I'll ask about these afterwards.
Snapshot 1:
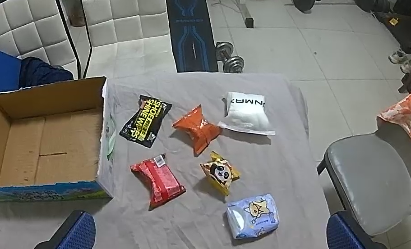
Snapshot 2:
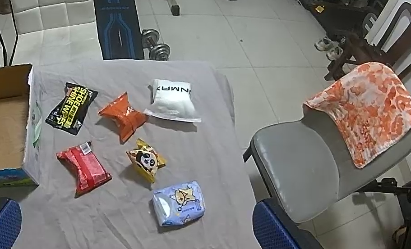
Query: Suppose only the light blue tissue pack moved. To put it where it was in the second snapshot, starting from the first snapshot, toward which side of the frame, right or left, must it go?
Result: Left
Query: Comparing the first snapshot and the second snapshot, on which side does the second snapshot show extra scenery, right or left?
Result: Right
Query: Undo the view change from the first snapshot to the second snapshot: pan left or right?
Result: Left
